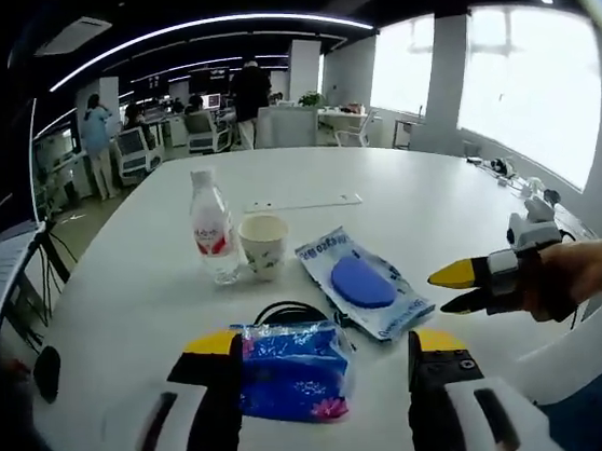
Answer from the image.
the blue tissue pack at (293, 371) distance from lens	19.0 centimeters
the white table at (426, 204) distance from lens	57.7 centimeters
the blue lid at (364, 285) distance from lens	31.8 centimeters
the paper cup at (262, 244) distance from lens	29.9 centimeters
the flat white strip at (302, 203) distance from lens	56.1 centimeters
